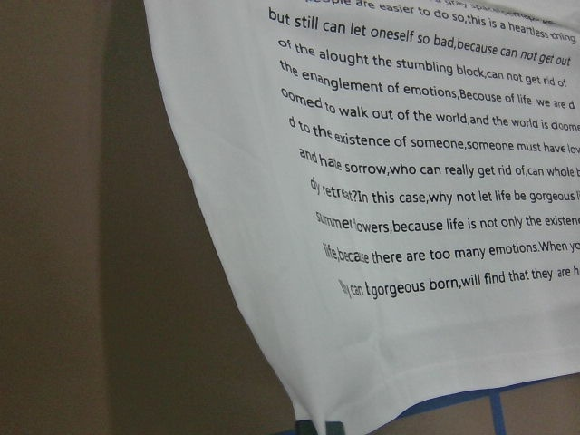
Range to the spot at (82, 289)?
(A) 24.5 centimeters
(B) 12.6 centimeters
Answer:
A
Estimate the camera's range to the spot at (267, 418).
(A) 26.4 centimeters
(B) 55.1 centimeters
(C) 12.6 centimeters
Answer:
A
Using depth, how far is the spot at (165, 111) from the spot at (109, 356)?
(A) 135.2 centimeters
(B) 32.0 centimeters
(C) 15.6 centimeters
(D) 65.8 centimeters
Answer:
C
Could you work out the distance between the spot at (34, 155) and the spot at (329, 385)?
(A) 10.7 centimeters
(B) 21.2 centimeters
(C) 84.1 centimeters
(D) 42.3 centimeters
Answer:
B
Measure the straight-line distance from the spot at (82, 289) to the spot at (267, 418).
(A) 20.4 centimeters
(B) 13.7 centimeters
Answer:
B
which is nearer, the spot at (285, 331) or the spot at (34, 155)
(A) the spot at (285, 331)
(B) the spot at (34, 155)
Answer:
A
Is the spot at (165, 111) nearer to the camera than the spot at (329, 385), or the other way round?
(A) the spot at (329, 385)
(B) the spot at (165, 111)
Answer:
A
For this image, determine the depth of the spot at (109, 356).
(A) 14.2 centimeters
(B) 8.3 centimeters
(C) 4.9 centimeters
(D) 24.3 centimeters
Answer:
D
